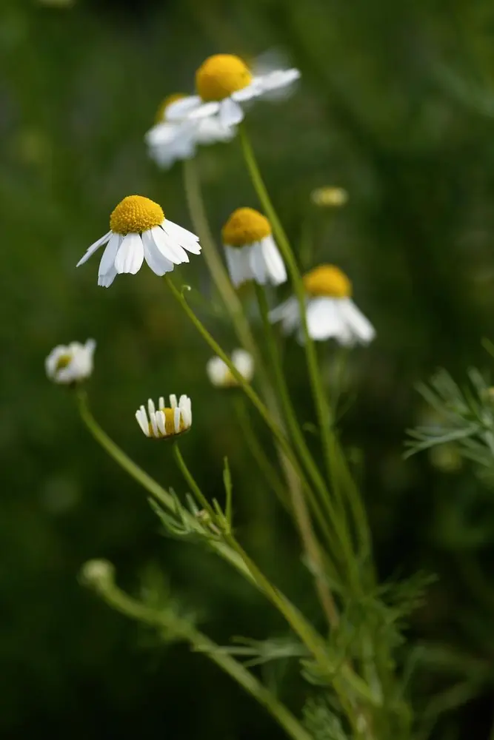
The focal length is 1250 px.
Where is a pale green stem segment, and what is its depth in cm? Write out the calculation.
Location: (309, 345)
Endpoints: (242, 123), (364, 552)
Size in pixels = √((364 - 242)² + (552 - 123)²) = 446 px
True size ≈ 7.7 cm
Distance = focal length × true size / size in pixels = 1250 × 7.7 / 446 = 21.6 cm
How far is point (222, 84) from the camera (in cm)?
23.3
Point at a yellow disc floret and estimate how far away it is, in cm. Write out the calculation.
Location: (221, 77)
Endpoints: (195, 86), (247, 66)
Size in pixels = √((247 - 195)² + (86 - 66)²) = 56 px
True size ≈ 1.0 cm
Distance = focal length × true size / size in pixels = 1250 × 1.0 / 56 = 22.3 cm
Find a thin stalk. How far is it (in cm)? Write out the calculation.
Location: (249, 395)
Endpoints: (167, 275), (331, 537)
Size in pixels = √((331 - 167)² + (537 - 275)²) = 309 px
True size ≈ 5.0 cm
Distance = focal length × true size / size in pixels = 1250 × 5.0 / 309 = 20.2 cm
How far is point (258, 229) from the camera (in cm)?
22.0
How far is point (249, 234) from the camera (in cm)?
22.0
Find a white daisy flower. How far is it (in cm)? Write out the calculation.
Location: (227, 89)
Endpoints: (169, 109), (298, 70)
Size in pixels = √((298 - 169)² + (109 - 70)²) = 135 px
True size ≈ 2.5 cm
Distance = focal length × true size / size in pixels = 1250 × 2.5 / 135 = 23.1 cm
